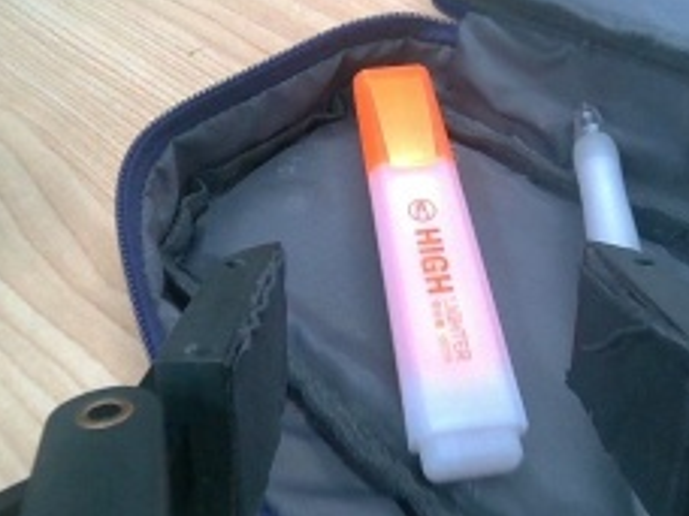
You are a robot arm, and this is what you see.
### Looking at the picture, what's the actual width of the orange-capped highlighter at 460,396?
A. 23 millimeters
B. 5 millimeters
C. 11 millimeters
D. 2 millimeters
A. 23 millimeters

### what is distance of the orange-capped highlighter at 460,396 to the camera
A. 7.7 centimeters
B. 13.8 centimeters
B. 13.8 centimeters

